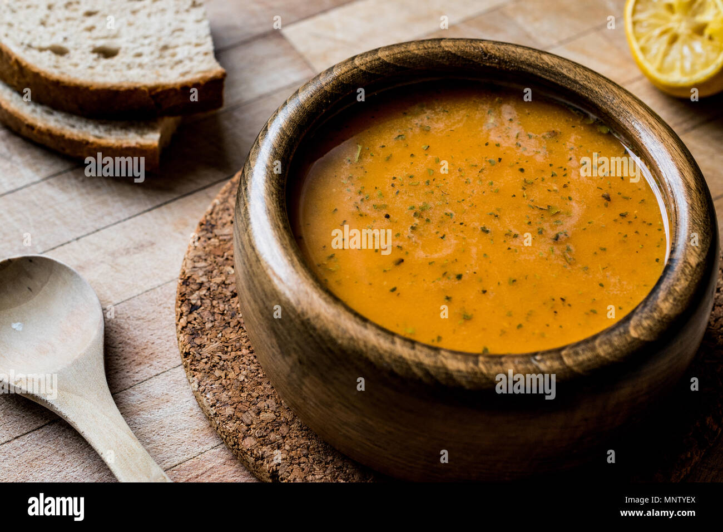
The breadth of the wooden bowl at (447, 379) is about 14.3cm.
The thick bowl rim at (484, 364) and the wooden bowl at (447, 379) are 1.2cm apart.
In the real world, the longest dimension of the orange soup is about 12.5cm.
